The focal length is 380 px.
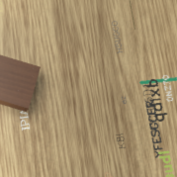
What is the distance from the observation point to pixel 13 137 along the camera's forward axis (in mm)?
375

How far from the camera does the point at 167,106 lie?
424mm

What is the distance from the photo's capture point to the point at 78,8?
0.423 m

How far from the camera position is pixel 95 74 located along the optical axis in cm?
41.2

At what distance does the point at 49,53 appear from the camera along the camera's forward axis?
0.404 meters

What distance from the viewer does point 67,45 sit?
411 mm

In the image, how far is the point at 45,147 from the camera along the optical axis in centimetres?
38.1
